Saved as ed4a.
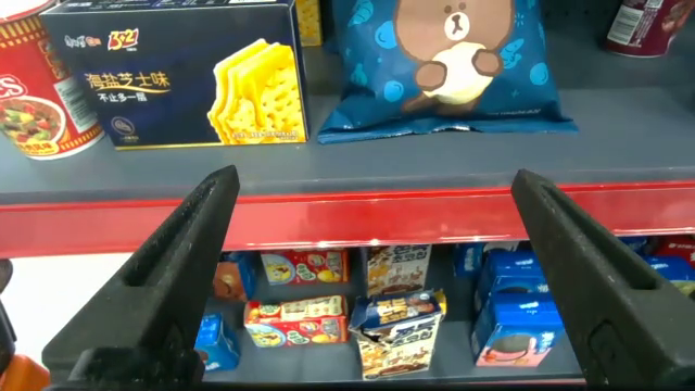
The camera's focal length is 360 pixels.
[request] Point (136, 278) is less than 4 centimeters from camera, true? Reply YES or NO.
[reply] NO
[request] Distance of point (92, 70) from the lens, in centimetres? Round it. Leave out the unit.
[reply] 25
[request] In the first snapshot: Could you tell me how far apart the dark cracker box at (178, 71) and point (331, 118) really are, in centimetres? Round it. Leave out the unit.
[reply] 12
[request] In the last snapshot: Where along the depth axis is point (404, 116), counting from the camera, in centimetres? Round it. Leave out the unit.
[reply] 28
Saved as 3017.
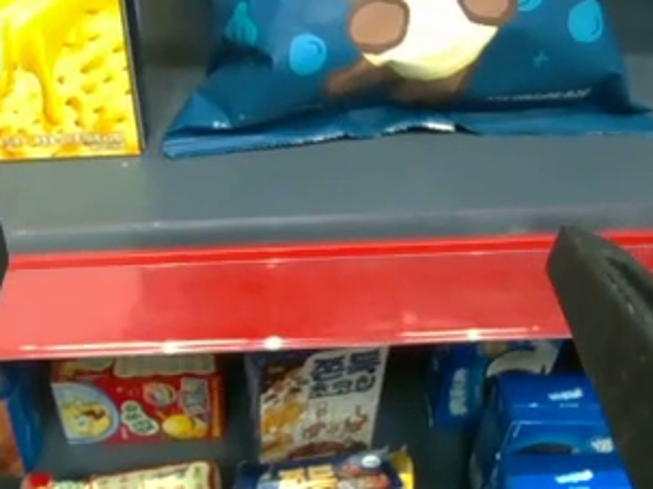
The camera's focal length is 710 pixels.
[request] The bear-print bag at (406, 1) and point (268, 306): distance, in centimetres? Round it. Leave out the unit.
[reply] 12
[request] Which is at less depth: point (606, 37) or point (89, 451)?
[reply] point (606, 37)
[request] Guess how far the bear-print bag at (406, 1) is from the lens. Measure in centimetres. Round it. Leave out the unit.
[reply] 28
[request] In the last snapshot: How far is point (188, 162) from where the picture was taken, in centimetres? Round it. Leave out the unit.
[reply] 30
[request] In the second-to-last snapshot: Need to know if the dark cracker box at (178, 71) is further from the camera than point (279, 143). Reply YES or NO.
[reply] NO
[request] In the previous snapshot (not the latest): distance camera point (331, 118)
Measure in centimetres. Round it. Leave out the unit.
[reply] 29
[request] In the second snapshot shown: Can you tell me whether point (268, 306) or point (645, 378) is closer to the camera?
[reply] point (645, 378)
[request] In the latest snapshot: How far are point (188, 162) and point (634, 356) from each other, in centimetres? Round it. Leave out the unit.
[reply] 22
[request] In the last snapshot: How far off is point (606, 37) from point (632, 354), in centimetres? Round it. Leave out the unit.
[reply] 23
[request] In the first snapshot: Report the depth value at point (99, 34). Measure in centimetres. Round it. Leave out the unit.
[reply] 23
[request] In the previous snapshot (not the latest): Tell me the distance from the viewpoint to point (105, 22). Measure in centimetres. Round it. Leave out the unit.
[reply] 23
